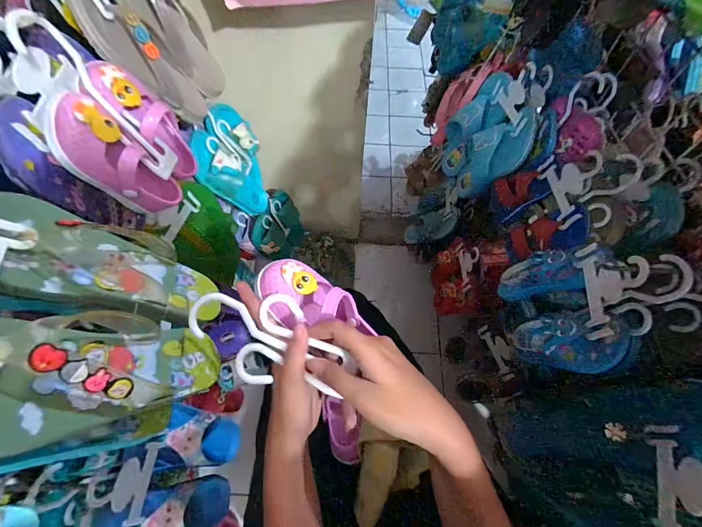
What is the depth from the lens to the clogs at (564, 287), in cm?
42.3
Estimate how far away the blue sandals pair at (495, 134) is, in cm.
60.5
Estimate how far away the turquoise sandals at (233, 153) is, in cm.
68.6
